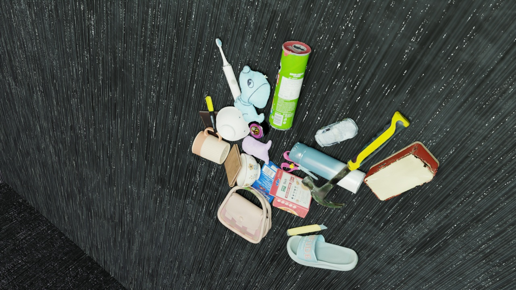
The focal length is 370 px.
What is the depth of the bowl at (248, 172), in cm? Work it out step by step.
Opposite edges: (245, 153), (245, 187)
Actual size across the line of sight: about 11.1 cm
Apparent size = 187 - 153 = 34 px
Distance = focal length * actual size / apparent size = 370 * 11.1 / 34 = 120.8 cm
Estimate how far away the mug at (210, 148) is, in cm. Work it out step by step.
Opposite edges: (195, 137), (228, 153)
Actual size across the line of sight: about 12.5 cm
Apparent size = sqrt((228 - 195)^2 + (153 - 137)^2) = 37 px
Distance = focal length * actual size / apparent size = 370 * 12.5 / 37 = 125.0 cm
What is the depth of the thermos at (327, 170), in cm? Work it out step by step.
Opposite edges: (292, 148), (361, 183)
Actual size across the line of sight: about 22.2 cm
Apparent size = sqrt((361 - 292)^2 + (183 - 148)^2) = 77 px
Distance = focal length * actual size / apparent size = 370 * 22.2 / 77 = 106.7 cm
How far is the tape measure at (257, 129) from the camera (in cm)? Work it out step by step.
Opposite edges: (249, 130), (269, 130)
Actual size across the line of sight: about 5.9 cm
Apparent size = 269 - 249 = 20 px
Distance = focal length * actual size / apparent size = 370 * 5.9 / 20 = 109.2 cm
